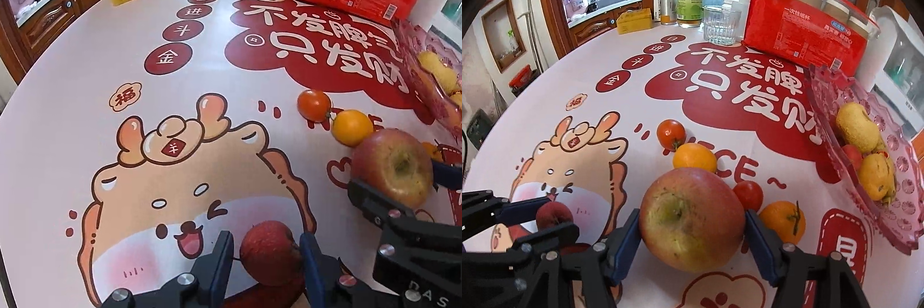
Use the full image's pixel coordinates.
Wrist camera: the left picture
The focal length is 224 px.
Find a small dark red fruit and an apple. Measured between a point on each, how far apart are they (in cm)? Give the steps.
Small dark red fruit: pixel (269, 255), depth ≈ 9.6 cm
Apple: pixel (393, 166), depth ≈ 12.5 cm
Difference in the image plane ≈ 9.1 cm
Depth difference = 12.5 − 9.6 = 2.9 cm
Distance = √(difference in the image plane² + depth difference²) = √(9.1² + 2.9²) = 9.6 cm
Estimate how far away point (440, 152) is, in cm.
16.2
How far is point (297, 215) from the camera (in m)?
0.15
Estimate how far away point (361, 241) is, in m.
0.15
